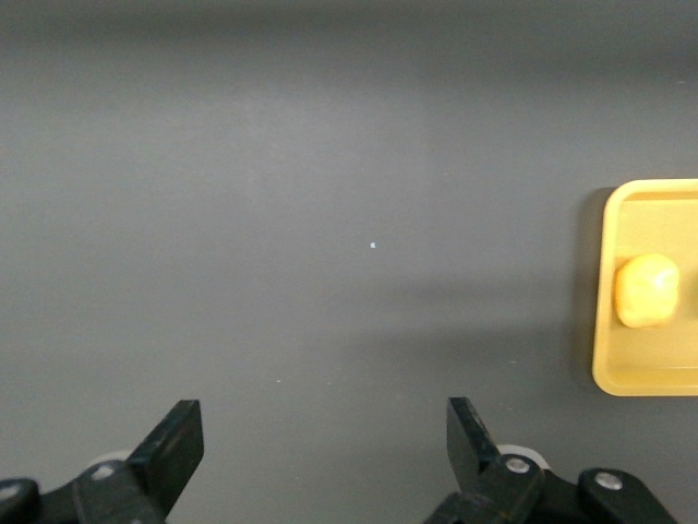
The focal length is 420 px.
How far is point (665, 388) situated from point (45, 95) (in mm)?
847

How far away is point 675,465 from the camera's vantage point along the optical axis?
564 millimetres

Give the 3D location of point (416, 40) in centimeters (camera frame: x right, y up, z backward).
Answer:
(7.4, 26.3, -48.9)

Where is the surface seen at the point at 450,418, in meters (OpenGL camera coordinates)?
(0.034, -0.053, -0.146)

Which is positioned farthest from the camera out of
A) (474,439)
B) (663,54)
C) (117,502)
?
(663,54)

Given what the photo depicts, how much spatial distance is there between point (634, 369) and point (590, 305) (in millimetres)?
103

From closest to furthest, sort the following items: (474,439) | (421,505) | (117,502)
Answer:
(117,502) < (474,439) < (421,505)

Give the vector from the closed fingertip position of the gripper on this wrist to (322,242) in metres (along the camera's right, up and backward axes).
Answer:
(-0.027, 0.092, -0.367)

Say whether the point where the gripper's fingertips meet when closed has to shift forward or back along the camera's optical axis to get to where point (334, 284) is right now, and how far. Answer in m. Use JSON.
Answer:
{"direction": "forward", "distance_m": 0.375}

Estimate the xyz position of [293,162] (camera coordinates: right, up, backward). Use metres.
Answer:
(-0.071, 0.128, -0.516)

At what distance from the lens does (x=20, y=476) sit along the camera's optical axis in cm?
60.1

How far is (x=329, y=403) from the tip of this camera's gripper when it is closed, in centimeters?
42.1

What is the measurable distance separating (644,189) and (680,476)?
396 millimetres

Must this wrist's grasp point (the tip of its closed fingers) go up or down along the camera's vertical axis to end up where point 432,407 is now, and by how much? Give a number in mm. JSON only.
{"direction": "down", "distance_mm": 126}

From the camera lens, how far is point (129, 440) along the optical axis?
0.59 meters

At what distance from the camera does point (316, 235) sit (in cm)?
53.0

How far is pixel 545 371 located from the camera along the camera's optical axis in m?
0.55

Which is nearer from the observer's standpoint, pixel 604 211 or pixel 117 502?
pixel 117 502

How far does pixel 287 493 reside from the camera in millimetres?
591

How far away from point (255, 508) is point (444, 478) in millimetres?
270

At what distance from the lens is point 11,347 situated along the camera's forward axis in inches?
22.41

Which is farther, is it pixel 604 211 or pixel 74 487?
pixel 604 211

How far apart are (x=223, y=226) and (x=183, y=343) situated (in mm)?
166

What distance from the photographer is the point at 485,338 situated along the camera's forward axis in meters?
0.55

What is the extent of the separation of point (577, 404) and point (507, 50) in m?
0.45

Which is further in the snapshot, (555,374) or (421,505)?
(421,505)

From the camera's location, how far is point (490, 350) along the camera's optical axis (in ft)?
1.79
